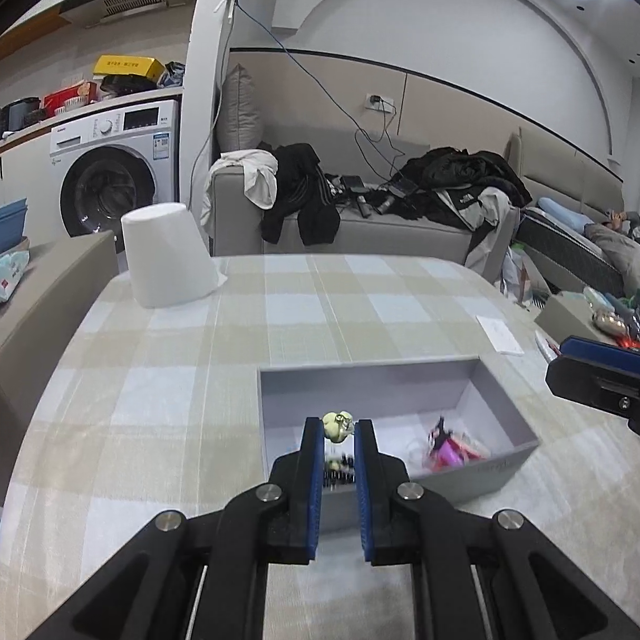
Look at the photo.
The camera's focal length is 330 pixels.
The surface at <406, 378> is 5 cm above the table.
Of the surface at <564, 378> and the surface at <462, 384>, the surface at <564, 378> is higher.
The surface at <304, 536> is 13 cm above the table.
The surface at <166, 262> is 6 cm above the table.
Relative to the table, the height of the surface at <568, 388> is 14 cm.
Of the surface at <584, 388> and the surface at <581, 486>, the surface at <581, 486> is lower.
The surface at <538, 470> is 0 cm above the table.
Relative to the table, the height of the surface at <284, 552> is 13 cm.
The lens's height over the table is 21 cm.
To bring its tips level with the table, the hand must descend 10 cm.
